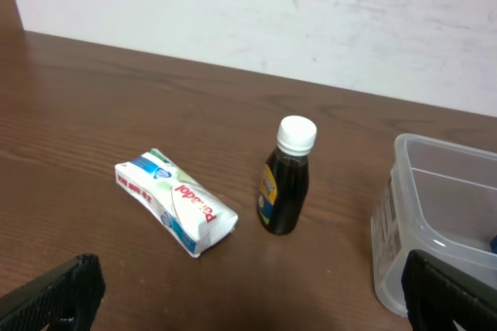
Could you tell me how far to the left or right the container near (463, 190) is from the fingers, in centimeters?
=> Right by 20.6 cm
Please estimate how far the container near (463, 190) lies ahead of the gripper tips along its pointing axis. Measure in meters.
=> 0.181 m
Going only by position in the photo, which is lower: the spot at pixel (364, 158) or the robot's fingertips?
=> The robot's fingertips
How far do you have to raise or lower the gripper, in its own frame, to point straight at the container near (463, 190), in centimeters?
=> Down by 8.7 cm
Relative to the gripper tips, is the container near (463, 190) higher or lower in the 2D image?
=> Higher
